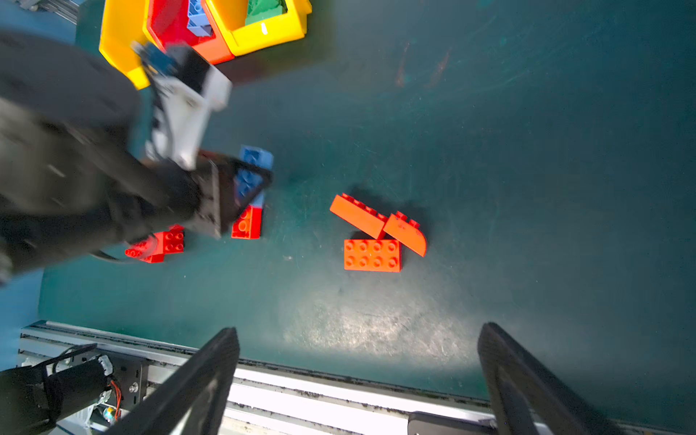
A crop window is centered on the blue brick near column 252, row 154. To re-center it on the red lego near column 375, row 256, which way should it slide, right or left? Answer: right
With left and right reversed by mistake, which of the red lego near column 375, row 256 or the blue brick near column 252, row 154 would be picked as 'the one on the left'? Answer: the red lego
